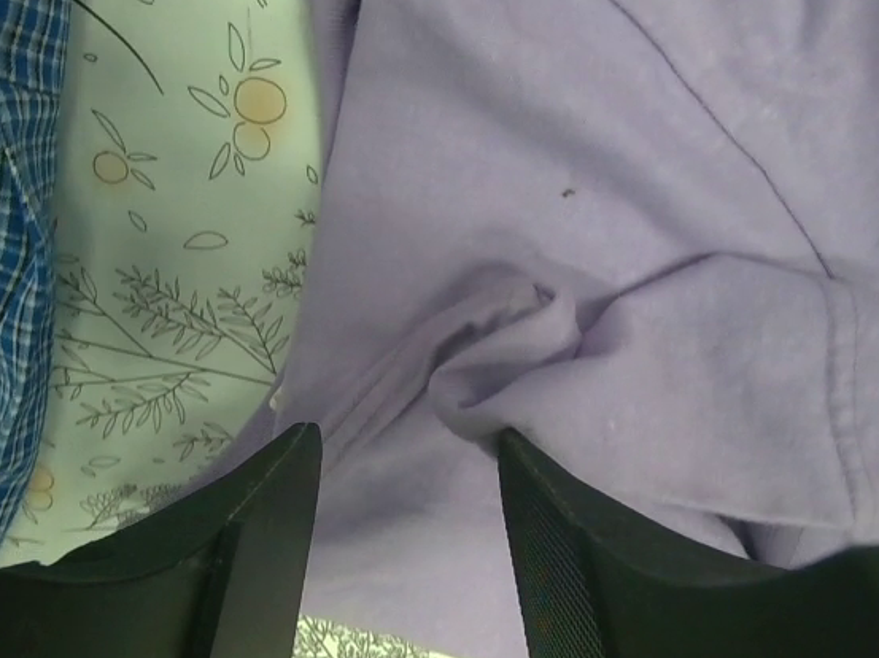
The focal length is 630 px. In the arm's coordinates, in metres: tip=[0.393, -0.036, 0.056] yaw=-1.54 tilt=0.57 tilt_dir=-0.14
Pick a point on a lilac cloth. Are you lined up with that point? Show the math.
Lilac cloth: pixel (625, 213)
Going straight down, the gripper lands at: (396, 403)
Error right in the picture ≈ 0.063 m
Error up in the picture ≈ 0.051 m
Picture right, in the arm's axes = (cos(yaw), sin(yaw)) = (cos(-1.54), sin(-1.54)) = (0.031, -1.000)
Picture up, in the arm's axes = (-sin(yaw), cos(yaw)) = (1.000, 0.031)
Move = error right · picture right + error up · picture up = 0.063 · (0.031, -1.000) + 0.051 · (1.000, 0.031) = (0.053, -0.061) m
Goal = tip + move = (0.393, -0.036) + (0.053, -0.061) = (0.446, -0.097) m
Distance to move = √(0.053² + (-0.061)²) = 0.081 m
Lined up (within 0.02 m)? 0.081 ≥ 0.02, so no
